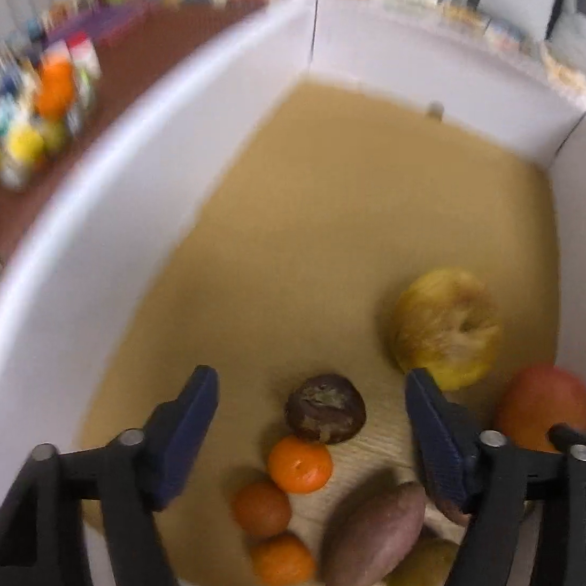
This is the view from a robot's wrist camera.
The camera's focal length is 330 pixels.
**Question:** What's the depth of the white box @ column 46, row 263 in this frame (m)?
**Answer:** 0.104 metres

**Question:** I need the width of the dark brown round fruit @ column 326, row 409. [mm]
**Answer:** 38 millimetres

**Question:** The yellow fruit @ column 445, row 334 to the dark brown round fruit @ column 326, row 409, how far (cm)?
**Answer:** 6.8 centimetres

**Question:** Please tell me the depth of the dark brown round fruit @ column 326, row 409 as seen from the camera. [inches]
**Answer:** 5.8 inches

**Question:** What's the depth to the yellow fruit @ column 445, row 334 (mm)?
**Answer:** 152 millimetres

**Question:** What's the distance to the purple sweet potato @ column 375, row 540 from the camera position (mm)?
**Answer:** 125 millimetres

